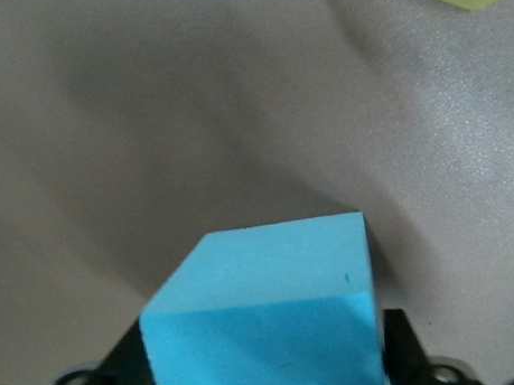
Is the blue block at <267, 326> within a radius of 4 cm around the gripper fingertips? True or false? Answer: False
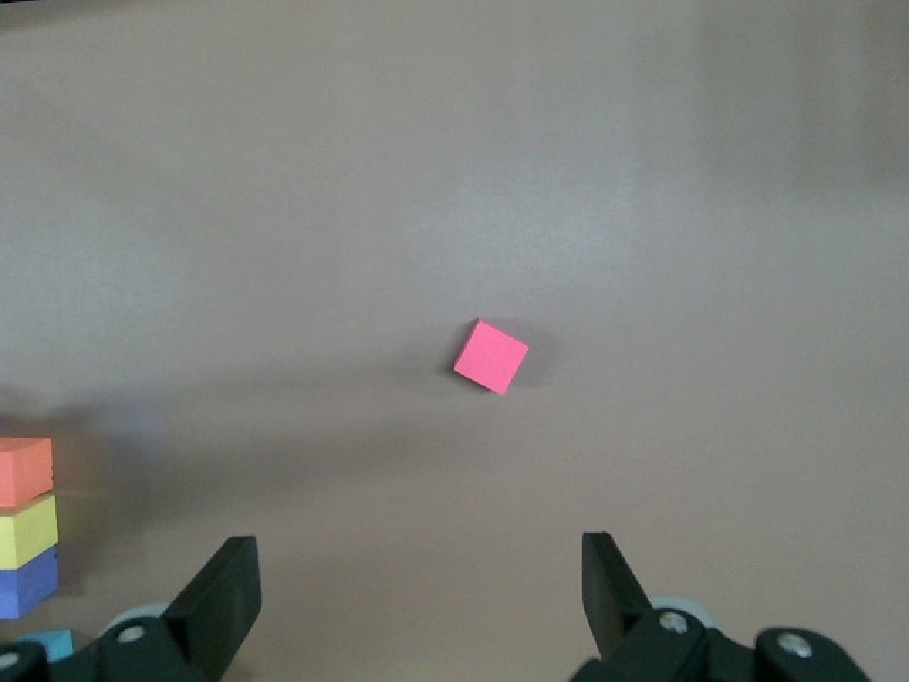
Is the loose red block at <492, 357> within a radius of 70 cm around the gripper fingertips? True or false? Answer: True
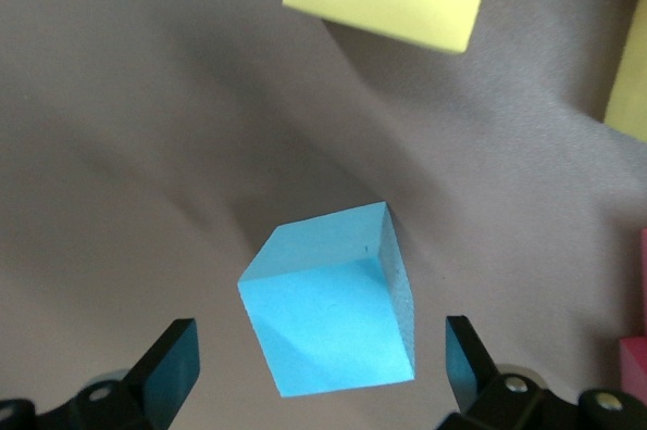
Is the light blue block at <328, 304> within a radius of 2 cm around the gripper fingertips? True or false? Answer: True
